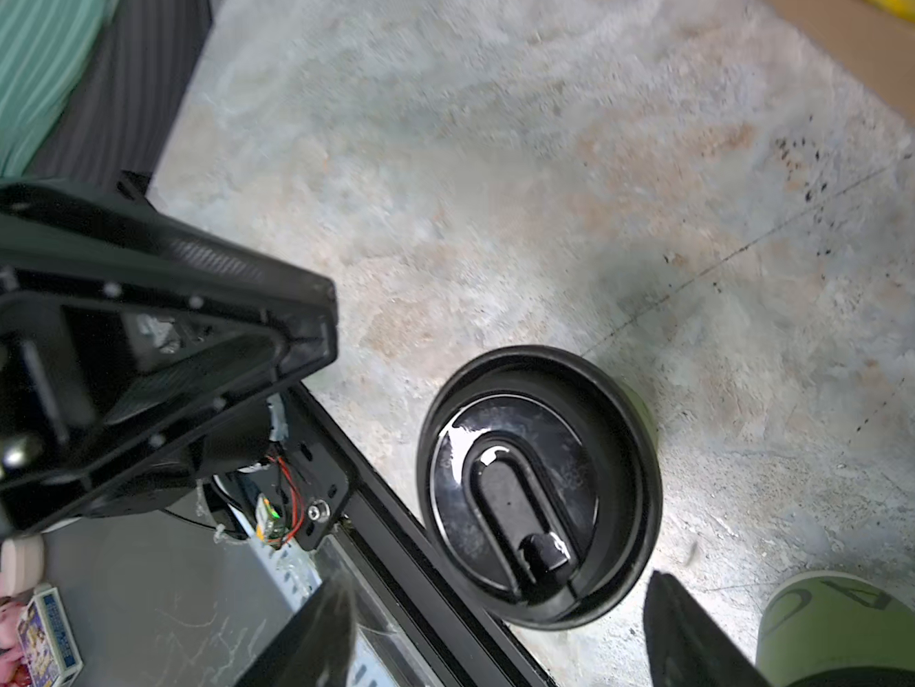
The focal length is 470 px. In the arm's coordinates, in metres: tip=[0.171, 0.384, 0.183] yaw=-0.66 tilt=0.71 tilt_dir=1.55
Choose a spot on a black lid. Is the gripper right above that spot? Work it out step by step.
Black lid: pixel (539, 475)
Where the gripper would land: (565, 532)
Offset right in the picture: about -0.009 m
Offset up in the picture: about 0.015 m
Picture right, in the arm's axes = (cos(yaw), sin(yaw)) = (cos(-0.66), sin(-0.66)) = (0.790, -0.613)
Picture up, in the arm's axes = (-sin(yaw), cos(yaw)) = (0.613, 0.790)
Move = offset right * picture right + offset up * picture up = -0.009 * (0.790, -0.613) + 0.015 * (0.613, 0.790) = (0.002, 0.017) m
Goal = tip + move = (0.171, 0.384) + (0.002, 0.017) = (0.173, 0.401) m
Distance to move = sqrt(0.002^2 + 0.017^2) = 0.017 m
Lined up (within 0.02 m)? 0.017 < 0.02, so yes
